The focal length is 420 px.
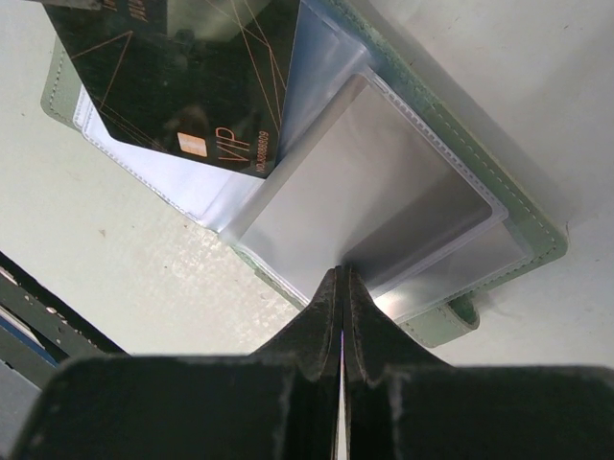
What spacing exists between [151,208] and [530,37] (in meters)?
0.16

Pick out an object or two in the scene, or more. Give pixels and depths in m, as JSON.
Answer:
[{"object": "black card", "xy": [177, 86], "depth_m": 0.112}, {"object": "card holder", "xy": [523, 218], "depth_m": 0.115}]

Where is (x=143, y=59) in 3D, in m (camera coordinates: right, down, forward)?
(-0.041, -0.043, 0.107)

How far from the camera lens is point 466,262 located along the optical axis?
0.395 feet

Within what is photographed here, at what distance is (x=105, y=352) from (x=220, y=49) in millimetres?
247

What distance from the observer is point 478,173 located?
0.11 m

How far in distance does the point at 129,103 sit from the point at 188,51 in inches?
1.05

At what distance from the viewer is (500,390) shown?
0.03 m

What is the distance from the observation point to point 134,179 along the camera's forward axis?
0.598 feet

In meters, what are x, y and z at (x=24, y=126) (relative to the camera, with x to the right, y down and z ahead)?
(-0.123, -0.046, 0.192)

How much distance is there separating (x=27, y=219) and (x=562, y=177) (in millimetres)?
252

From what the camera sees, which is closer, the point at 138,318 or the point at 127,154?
the point at 127,154

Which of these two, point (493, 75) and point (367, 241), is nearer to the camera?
point (493, 75)

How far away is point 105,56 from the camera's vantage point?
0.11m

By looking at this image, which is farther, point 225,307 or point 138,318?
point 138,318

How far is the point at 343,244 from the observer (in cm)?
14.1

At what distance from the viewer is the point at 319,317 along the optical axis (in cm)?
9.6

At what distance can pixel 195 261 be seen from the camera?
19.5cm
